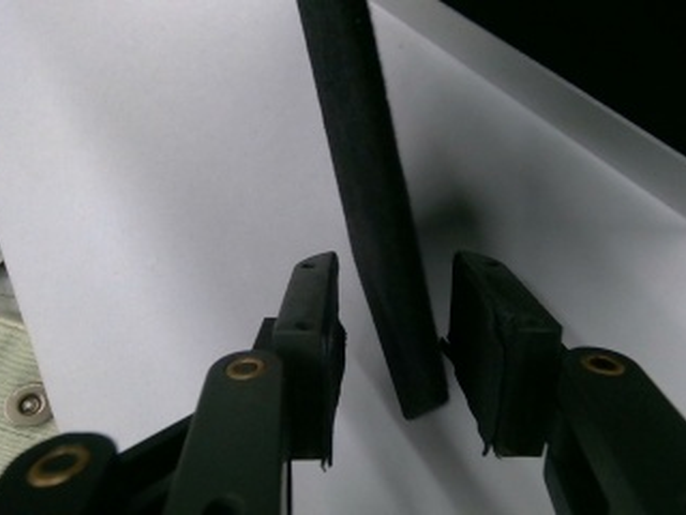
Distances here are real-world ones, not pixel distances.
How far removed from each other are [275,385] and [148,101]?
0.139 m

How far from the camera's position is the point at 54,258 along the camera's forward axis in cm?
15.6

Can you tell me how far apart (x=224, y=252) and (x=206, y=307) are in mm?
18

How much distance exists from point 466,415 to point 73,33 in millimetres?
201

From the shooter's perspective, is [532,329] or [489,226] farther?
[489,226]

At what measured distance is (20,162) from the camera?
0.172m

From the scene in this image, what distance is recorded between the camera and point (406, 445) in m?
0.118

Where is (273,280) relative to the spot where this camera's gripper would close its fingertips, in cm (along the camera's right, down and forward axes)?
(-3.2, 0.0, 2.5)

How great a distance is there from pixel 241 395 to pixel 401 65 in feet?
0.398

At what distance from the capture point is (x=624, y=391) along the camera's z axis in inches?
2.44

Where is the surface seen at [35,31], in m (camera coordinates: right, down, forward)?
(-0.125, -0.092, 0.191)

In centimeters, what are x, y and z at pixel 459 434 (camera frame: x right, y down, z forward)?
(2.9, 4.5, 11.6)

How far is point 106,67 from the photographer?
0.177 metres

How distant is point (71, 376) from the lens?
0.464 ft

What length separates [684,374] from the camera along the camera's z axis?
0.108 meters

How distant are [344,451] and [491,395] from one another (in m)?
0.057

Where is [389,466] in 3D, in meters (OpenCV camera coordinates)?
(0.012, 0.053, 0.117)

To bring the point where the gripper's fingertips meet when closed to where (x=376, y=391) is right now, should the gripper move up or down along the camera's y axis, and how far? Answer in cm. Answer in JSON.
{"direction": "down", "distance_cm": 2.9}

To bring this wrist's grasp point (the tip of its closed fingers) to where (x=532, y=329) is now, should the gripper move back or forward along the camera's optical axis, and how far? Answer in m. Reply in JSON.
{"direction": "back", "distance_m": 0.042}

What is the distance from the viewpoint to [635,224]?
12.0 centimetres

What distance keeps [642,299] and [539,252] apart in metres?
0.027

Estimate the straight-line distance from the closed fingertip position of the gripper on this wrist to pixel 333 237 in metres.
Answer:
0.032

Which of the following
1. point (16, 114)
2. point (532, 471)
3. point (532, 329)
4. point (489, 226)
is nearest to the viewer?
point (532, 329)

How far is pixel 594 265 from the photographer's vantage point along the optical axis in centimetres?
11.9

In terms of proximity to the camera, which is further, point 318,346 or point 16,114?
point 16,114

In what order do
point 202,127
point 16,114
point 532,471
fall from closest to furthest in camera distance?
point 532,471 → point 202,127 → point 16,114
